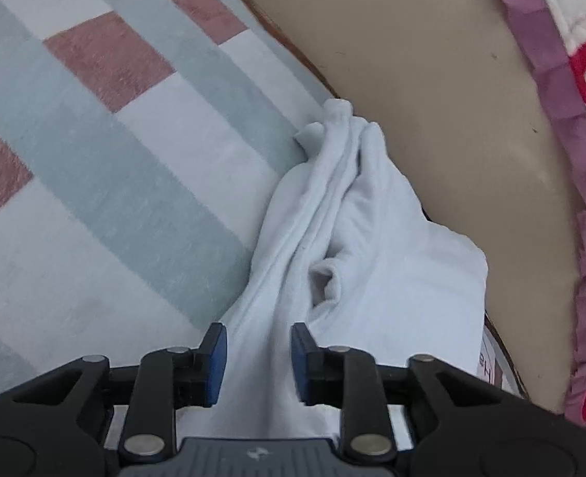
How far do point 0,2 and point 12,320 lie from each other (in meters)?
0.200

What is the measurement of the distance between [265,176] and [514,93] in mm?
284

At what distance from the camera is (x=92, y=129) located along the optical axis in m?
0.194

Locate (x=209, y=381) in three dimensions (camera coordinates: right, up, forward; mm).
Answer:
(-22, -39, 99)

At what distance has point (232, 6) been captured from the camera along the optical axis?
14.04 inches

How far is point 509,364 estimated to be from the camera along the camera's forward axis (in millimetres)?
573

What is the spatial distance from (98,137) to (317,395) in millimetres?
181

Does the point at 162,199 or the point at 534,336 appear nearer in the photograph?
the point at 162,199

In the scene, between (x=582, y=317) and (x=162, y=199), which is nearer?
(x=162, y=199)

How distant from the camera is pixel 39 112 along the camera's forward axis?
169 millimetres

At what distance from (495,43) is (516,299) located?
1.158ft

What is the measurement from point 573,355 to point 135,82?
73.6 centimetres

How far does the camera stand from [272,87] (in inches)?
13.95

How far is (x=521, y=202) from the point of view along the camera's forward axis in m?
0.408

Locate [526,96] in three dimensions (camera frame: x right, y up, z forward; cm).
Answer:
(25.2, 15.2, 33.7)

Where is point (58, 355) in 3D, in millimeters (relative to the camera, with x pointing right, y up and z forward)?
(-103, -51, 142)

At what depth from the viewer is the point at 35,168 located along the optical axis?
0.526ft

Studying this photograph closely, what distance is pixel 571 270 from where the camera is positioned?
0.433 metres

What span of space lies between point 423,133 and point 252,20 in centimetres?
22.4

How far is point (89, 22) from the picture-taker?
21.2 centimetres

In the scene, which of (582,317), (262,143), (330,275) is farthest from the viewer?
(582,317)

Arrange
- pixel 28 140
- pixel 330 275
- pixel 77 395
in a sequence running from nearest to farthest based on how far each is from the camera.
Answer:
pixel 77 395
pixel 28 140
pixel 330 275

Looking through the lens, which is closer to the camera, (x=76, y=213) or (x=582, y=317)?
(x=76, y=213)
